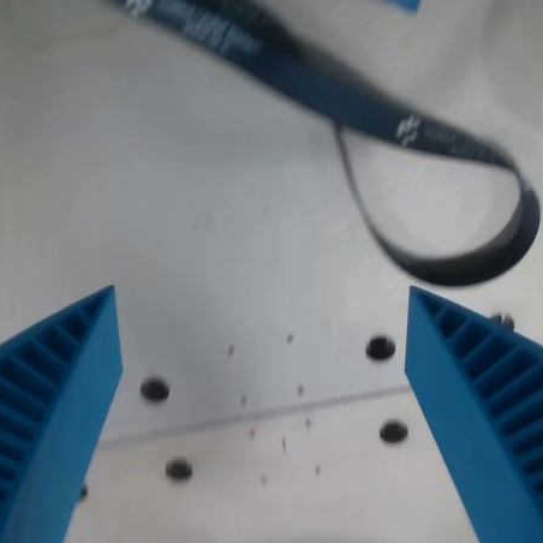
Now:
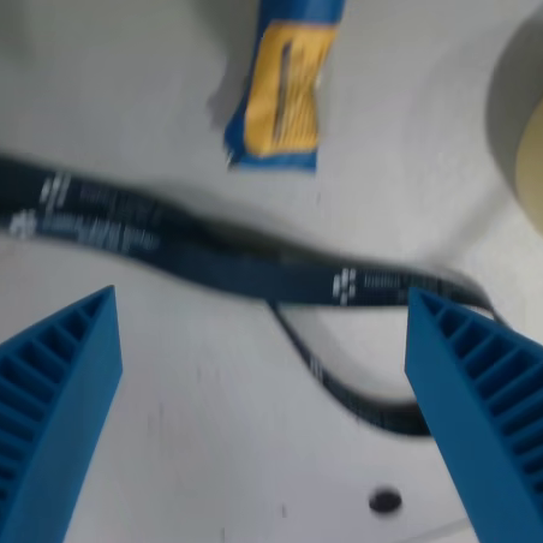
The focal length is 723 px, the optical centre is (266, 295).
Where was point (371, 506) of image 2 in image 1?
[368, 351]
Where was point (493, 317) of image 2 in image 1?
[520, 194]
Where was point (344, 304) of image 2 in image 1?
[404, 145]
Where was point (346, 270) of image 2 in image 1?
[412, 118]
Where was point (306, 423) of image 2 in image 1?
[334, 259]
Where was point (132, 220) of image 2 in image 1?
[241, 20]
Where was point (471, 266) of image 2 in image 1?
[515, 142]
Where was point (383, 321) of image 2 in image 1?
[427, 176]
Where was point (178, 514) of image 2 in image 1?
[196, 321]
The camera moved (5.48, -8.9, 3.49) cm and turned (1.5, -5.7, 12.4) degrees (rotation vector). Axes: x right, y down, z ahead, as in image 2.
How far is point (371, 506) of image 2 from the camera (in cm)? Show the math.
Same point in image 1: (368, 351)
Lens distortion: small
Corrected for the turn = (368, 351) rotated by (-1.5, 5.7, -12.4) degrees = (454, 340)
Shift in y = 340 - 506 = -166 px
Pixels from centre = 340 - 295 = 45 px
Depth = (focal length * move down - pixels from centre * move ahead) / shift = (723 * (-8.9) - 45 * 3.49) / (-166) = (-6434.7 - 157.05) / (-166) = -6591.75 / (-166) = 39.7 cm
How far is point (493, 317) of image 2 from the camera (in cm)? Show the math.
Same point in image 1: (520, 194)
Lens distortion: small
Corrected for the turn = (520, 194) rotated by (-1.5, 5.7, -12.4) degrees = (575, 148)
Shift in y = 148 - 317 = -169 px
Pixels from centre = 148 - 295 = -147 px
Depth = (focal length * move down - pixels from centre * move ahead) / shift = (723 * (-8.9) - (-147) * 3.49) / (-169) = (-6434.7 - (-513.03)) / (-169) = -5921.67 / (-169) = 35.0 cm
